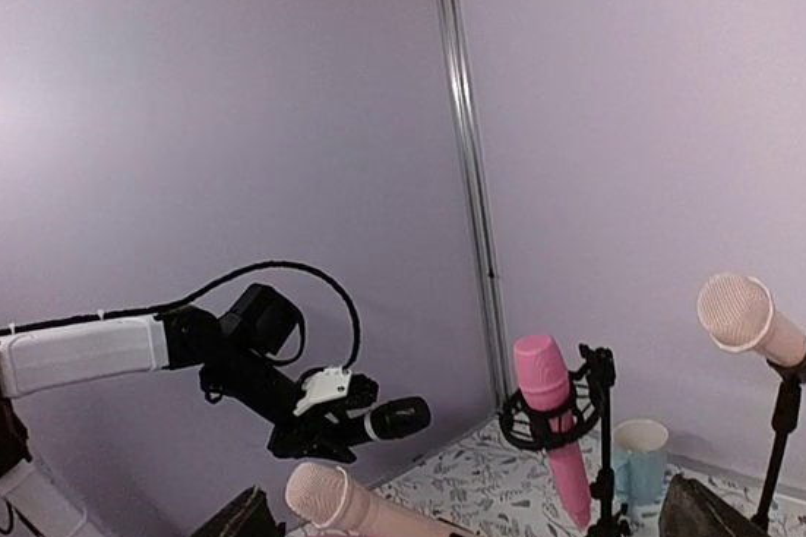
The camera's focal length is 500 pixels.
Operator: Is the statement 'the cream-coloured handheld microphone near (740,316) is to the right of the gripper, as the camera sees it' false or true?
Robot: True.
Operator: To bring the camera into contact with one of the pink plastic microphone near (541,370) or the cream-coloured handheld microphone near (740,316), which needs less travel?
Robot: The cream-coloured handheld microphone.
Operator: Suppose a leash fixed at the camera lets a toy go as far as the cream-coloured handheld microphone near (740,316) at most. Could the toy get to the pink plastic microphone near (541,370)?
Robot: No.
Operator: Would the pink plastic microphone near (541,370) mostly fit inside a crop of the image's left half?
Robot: No.
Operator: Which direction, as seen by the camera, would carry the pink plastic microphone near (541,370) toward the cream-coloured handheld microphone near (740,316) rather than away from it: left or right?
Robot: Right.
